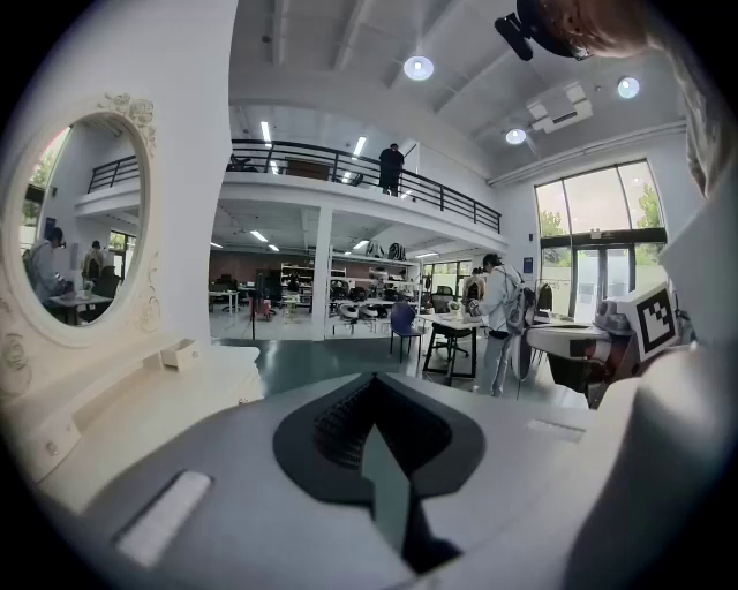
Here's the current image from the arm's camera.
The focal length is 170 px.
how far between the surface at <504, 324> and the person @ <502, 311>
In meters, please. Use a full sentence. The segment joining the surface at <504, 324> and the person @ <502, 311> has a length of 0.12 m.
